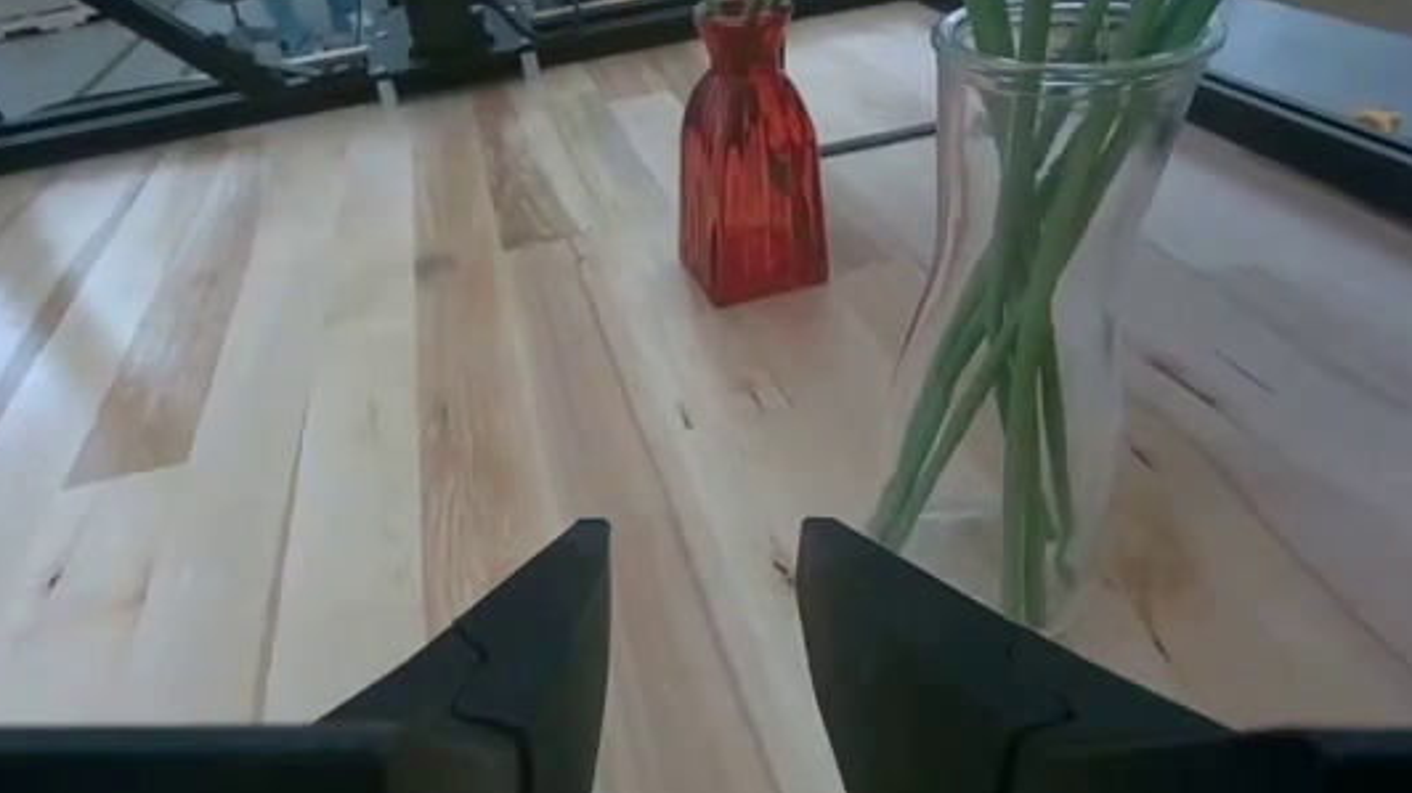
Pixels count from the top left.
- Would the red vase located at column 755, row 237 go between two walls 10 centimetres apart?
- Yes
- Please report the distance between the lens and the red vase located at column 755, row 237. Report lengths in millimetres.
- Approx. 348 millimetres
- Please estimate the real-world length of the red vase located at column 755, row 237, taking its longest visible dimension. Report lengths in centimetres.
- Approx. 11.1 centimetres
